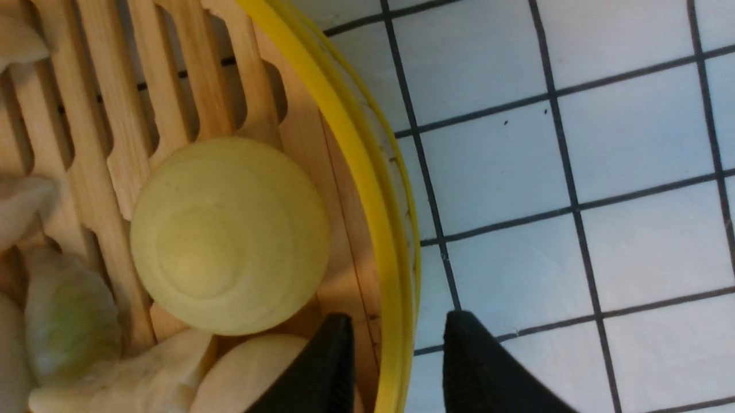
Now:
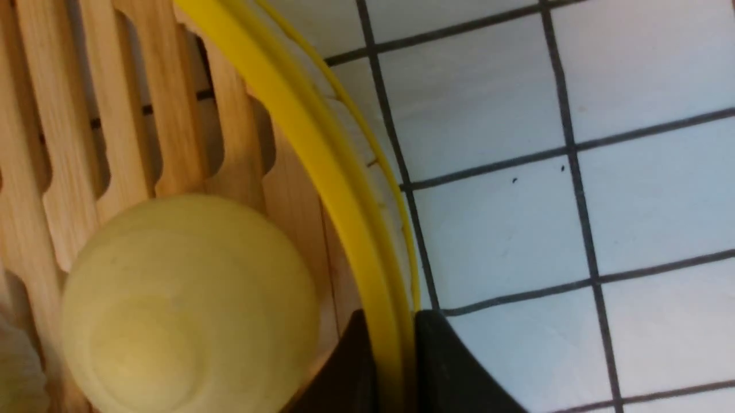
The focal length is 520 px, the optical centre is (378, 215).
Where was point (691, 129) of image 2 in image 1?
[652, 76]
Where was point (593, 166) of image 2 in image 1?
[572, 109]
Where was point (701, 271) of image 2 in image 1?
[665, 198]
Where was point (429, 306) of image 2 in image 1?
[434, 234]
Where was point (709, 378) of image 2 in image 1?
[677, 294]
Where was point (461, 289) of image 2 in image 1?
[461, 217]
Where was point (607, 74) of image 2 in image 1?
[581, 31]
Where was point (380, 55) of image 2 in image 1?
[394, 20]
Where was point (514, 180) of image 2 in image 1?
[505, 122]
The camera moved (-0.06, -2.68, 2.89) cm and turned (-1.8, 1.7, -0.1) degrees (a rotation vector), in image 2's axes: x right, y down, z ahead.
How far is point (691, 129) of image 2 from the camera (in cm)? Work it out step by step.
Same point in image 1: (652, 76)
Lens distortion: small
Corrected for the turn = (652, 76) rotated by (1.8, -1.7, 0.1) degrees = (635, 61)
Parallax in y = 61 − 129 = -68 px
Pixels from centre = 61 − 215 = -154 px
Depth = (focal length × move down − pixels from centre × move ahead) / parallax = (520 × (-2.68) − (-154) × 2.89) / (-68) = (-1393.6 − (-445.06)) / (-68) = -948.54 / (-68) = 13.9 cm
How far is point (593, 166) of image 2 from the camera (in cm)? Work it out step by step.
Same point in image 1: (572, 109)
Lens distortion: small
Corrected for the turn = (572, 109) rotated by (1.8, -1.7, 0.1) degrees = (556, 93)
Parallax in y = 93 − 166 = -73 px
Pixels from centre = 93 − 215 = -122 px
Depth = (focal length × move down − pixels from centre × move ahead) / parallax = (520 × (-2.68) − (-122) × 2.89) / (-73) = (-1393.6 − (-352.58)) / (-73) = -1041.02 / (-73) = 14.3 cm
